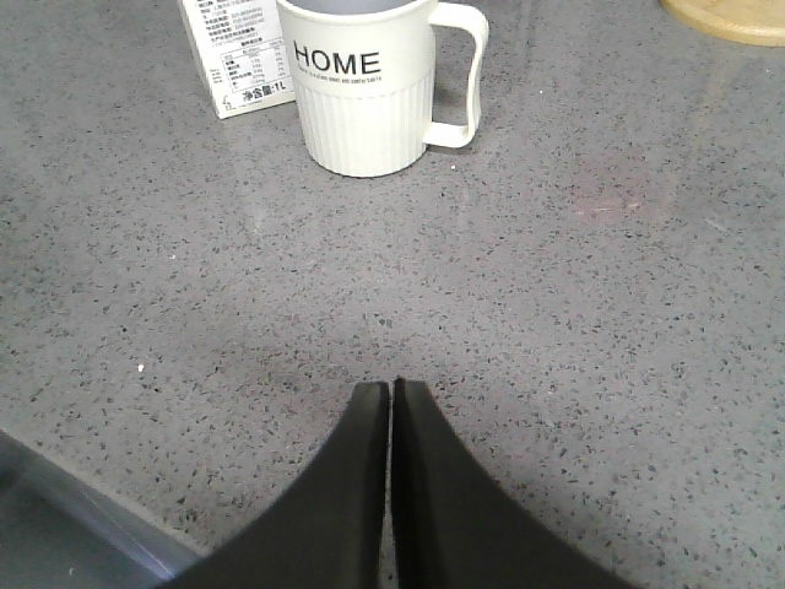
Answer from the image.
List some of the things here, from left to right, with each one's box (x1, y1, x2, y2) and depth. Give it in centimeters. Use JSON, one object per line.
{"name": "white box", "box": [178, 0, 294, 119], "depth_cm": 35.4}
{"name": "white mug", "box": [277, 0, 488, 177], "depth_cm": 29.5}

